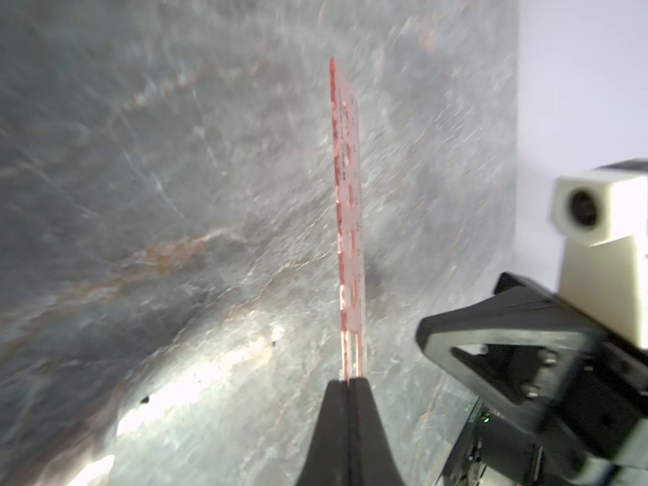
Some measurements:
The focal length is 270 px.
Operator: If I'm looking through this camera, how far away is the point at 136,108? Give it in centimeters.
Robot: The depth is 9.3 cm.
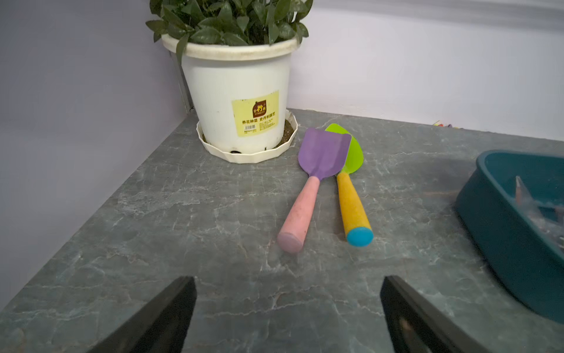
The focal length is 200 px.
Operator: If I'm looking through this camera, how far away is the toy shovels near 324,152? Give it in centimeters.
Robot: The depth is 30.2 cm.
